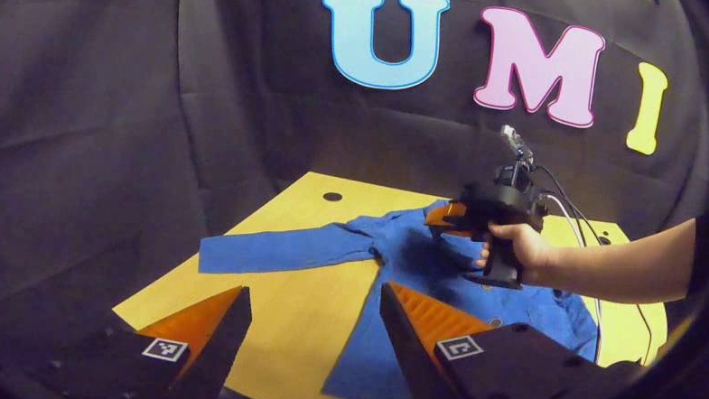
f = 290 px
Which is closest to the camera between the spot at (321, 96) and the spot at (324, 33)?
The spot at (324, 33)
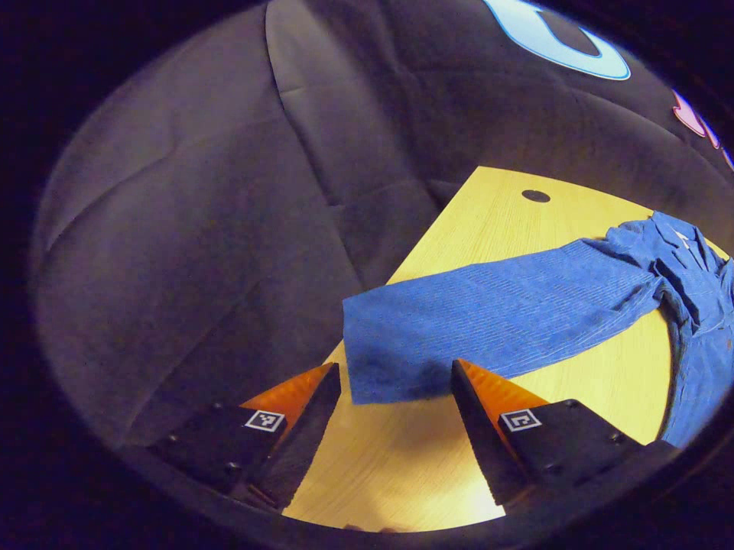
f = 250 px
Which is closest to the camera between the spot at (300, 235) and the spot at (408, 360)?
The spot at (408, 360)
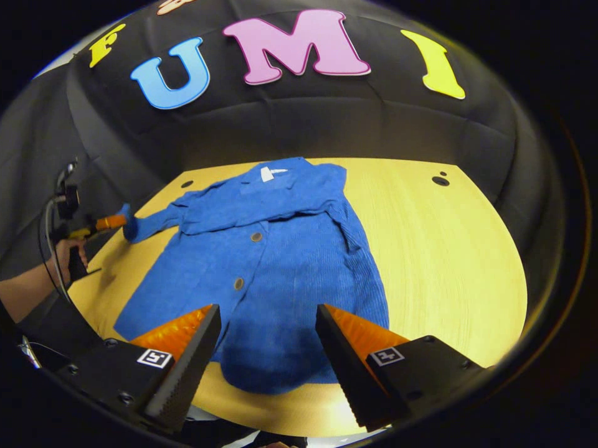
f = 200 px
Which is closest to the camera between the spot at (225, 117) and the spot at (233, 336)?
The spot at (233, 336)
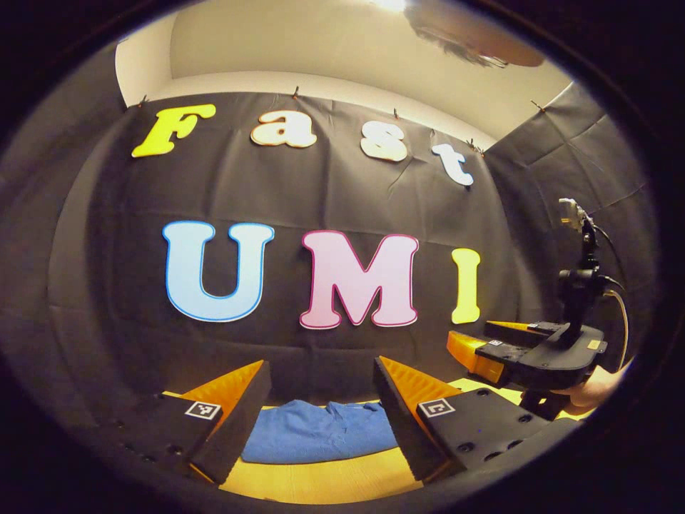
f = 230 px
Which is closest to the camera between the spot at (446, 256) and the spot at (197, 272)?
The spot at (197, 272)
